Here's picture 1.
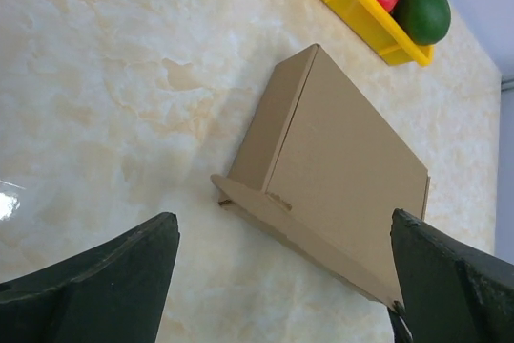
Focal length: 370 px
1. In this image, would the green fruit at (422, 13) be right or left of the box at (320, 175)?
Right.
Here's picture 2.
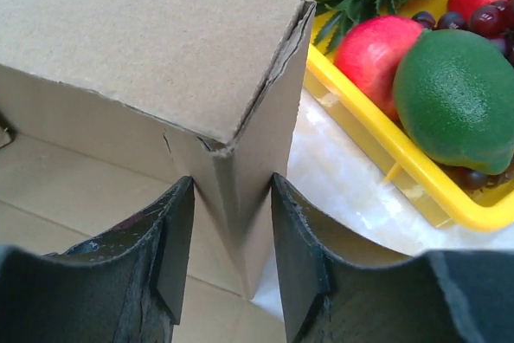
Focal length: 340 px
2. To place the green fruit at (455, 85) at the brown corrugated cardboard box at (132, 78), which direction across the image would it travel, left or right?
Left.
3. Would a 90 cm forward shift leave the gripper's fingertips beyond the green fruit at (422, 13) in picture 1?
Yes.
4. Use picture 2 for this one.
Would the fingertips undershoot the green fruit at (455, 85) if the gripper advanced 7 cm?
No.
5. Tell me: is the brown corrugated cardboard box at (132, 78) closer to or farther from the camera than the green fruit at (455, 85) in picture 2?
Closer.
